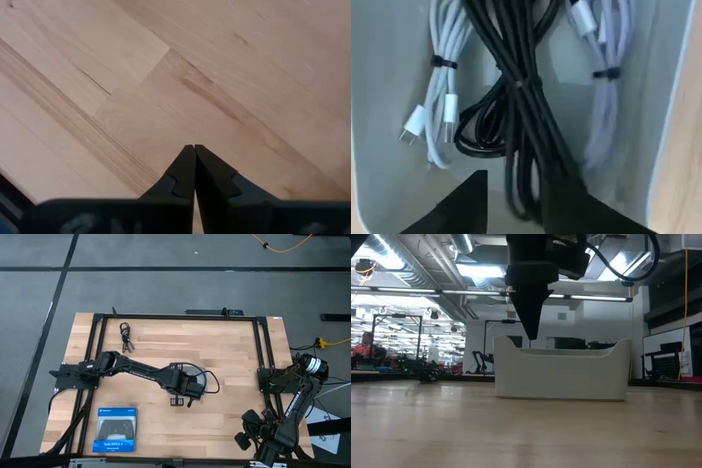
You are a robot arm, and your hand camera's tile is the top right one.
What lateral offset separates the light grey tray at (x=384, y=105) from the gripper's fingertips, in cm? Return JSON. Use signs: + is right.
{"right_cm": -6.5}
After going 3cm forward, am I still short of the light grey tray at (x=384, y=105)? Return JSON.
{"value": true}
